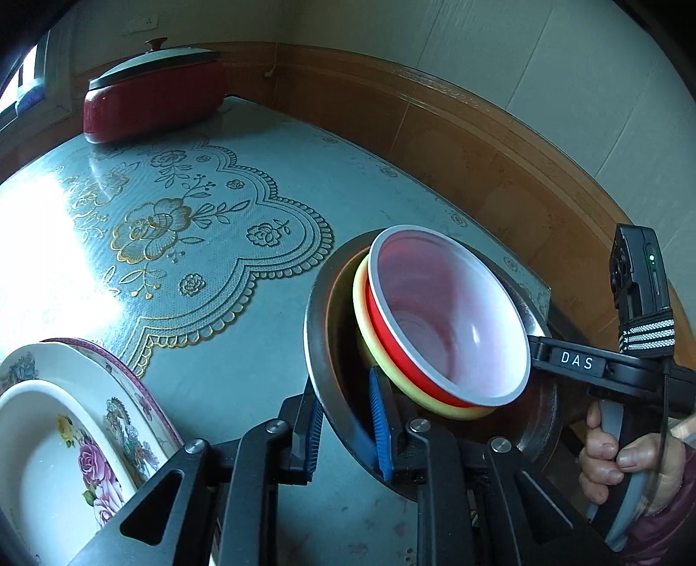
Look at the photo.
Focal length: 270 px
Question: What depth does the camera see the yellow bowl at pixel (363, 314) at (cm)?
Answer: Maybe 11.9 centimeters.

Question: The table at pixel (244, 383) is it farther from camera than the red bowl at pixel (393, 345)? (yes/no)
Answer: yes

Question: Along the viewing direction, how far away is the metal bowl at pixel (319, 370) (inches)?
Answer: Its depth is about 4.2 inches.

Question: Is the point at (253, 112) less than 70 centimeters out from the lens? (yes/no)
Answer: yes

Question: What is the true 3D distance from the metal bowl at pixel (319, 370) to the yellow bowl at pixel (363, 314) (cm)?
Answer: It's about 3.2 centimeters.

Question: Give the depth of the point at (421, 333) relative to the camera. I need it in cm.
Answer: Approximately 17.7 centimeters.

